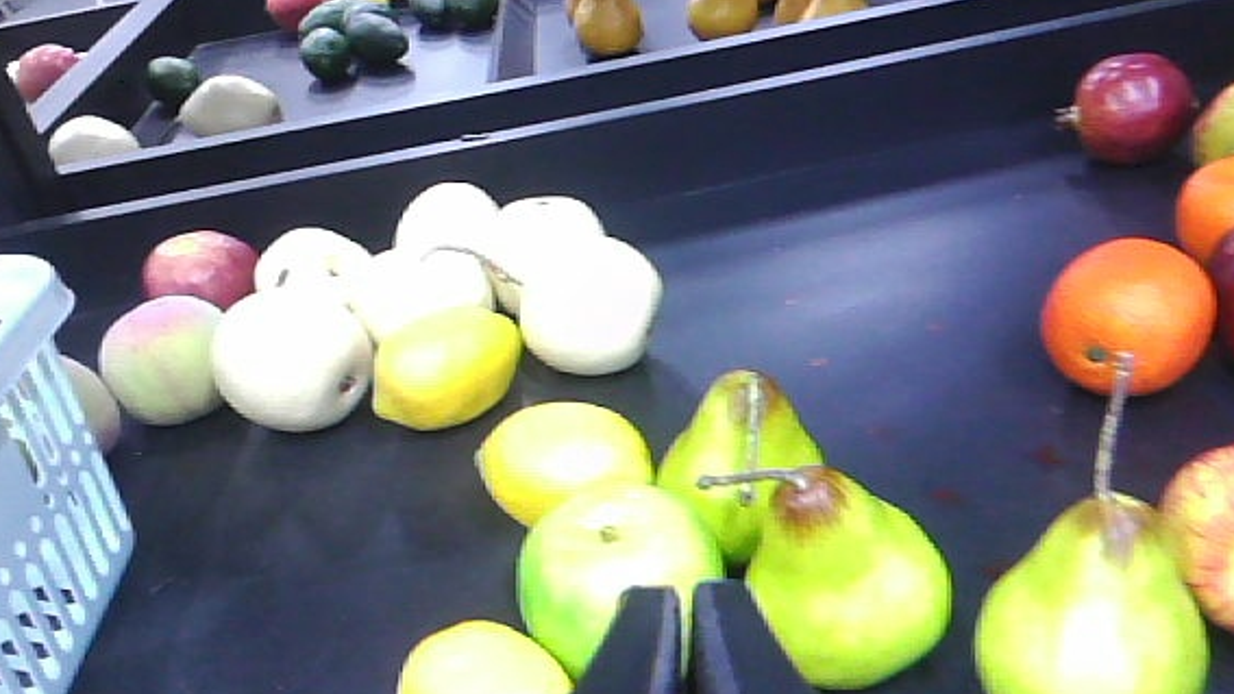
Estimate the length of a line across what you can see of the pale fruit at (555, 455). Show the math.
True size ≈ 7.6 cm
Edge pixels: (484, 481), (636, 426)
Size in pixels = √((636 - 484)² + (481 - 426)²) = 162 px
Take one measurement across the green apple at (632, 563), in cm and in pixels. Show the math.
True size ≈ 7.8 cm
Edge pixels: (521, 608), (709, 533)
Size in pixels = √((709 - 521)² + (608 - 533)²) = 202 px
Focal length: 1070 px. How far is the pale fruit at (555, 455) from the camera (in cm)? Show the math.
Depth = focal length × true size / size in pixels = 1070 × 7.6 / 162 = 50.2 cm
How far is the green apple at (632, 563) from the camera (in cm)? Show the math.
Depth = focal length × true size / size in pixels = 1070 × 7.8 / 202 = 41.3 cm
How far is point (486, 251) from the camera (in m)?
0.677
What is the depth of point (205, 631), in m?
0.505
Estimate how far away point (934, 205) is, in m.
0.776
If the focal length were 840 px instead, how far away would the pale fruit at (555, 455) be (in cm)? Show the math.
Depth = focal length × true size / size in pixels = 840 × 7.6 / 162 = 39.4 cm
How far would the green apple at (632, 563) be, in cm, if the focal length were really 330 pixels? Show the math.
Depth = focal length × true size / size in pixels = 330 × 7.8 / 202 = 12.7 cm
